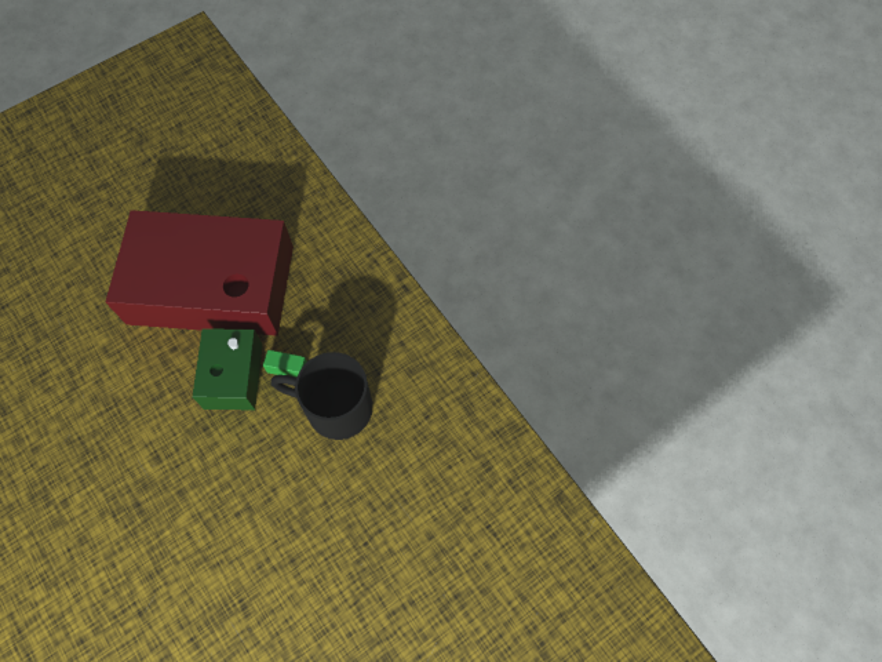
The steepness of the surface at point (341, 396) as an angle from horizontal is 0 degrees.
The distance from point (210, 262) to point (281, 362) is 6 in.
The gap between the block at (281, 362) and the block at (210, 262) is 1 in.
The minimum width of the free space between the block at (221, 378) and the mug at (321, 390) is 1 in.
